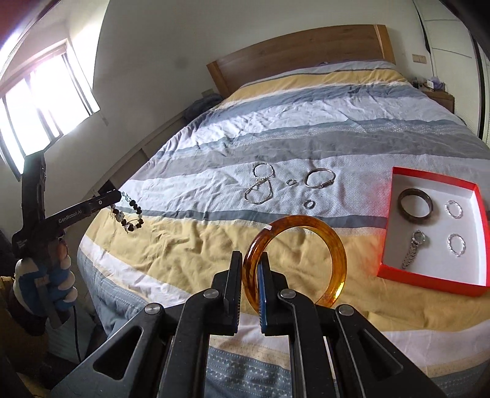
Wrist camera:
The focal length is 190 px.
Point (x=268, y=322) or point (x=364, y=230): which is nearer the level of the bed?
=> Point (x=364, y=230)
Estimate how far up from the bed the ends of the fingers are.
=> 141 mm
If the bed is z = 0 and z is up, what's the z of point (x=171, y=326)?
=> 188 mm
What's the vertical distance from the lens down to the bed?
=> 249 mm
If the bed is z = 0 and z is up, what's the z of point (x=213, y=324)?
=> 180 mm
